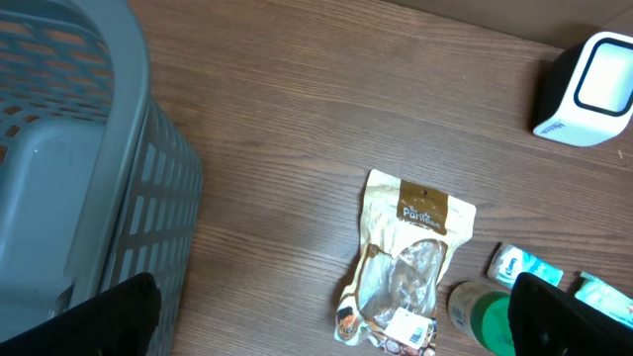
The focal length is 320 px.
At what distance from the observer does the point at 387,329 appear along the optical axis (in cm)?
38.6

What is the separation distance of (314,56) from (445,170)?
0.810 ft

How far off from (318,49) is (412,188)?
238 millimetres

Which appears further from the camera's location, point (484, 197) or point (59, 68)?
point (484, 197)

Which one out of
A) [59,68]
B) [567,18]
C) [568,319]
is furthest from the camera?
[567,18]

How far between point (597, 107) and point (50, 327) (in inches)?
21.14

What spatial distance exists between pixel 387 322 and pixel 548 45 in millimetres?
468

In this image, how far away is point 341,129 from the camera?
17.69 inches

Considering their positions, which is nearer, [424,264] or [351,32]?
[424,264]

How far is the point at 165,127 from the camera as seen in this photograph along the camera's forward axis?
26.0 centimetres

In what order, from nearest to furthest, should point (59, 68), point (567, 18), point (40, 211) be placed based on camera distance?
point (59, 68) < point (40, 211) < point (567, 18)

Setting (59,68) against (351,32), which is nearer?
(59,68)

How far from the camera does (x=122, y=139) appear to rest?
0.511 feet

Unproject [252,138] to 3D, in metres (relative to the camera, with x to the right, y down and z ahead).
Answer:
(-0.090, -0.055, 0.442)

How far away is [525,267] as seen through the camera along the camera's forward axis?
0.41m

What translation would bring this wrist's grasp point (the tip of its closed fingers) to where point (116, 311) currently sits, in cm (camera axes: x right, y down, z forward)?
(-4.5, -0.4, -2.3)

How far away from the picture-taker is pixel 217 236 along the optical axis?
0.42 metres

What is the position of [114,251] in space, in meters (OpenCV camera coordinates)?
(-0.105, 0.037, 0.164)

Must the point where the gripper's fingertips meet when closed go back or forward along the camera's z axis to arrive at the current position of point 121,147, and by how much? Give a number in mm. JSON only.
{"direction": "forward", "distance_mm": 60}

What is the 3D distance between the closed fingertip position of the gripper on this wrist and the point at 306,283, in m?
0.34

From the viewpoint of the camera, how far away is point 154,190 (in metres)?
0.25

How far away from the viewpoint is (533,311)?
0.08m

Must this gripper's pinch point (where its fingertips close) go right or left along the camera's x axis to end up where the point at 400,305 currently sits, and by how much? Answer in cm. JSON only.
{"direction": "right", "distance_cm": 10.1}

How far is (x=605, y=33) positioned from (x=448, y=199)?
0.892 ft

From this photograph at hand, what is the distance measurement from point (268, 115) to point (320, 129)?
75 mm

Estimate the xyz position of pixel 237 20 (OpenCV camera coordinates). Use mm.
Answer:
(-116, -230, 463)

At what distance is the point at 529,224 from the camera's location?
0.44 meters
